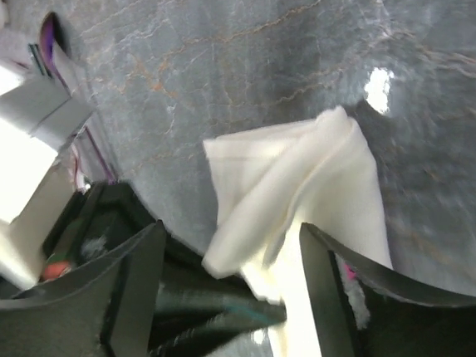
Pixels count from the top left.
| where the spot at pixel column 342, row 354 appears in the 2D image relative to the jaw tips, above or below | below |
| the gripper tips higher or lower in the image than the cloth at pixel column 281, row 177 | lower |
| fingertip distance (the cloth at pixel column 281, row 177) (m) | 0.034 |
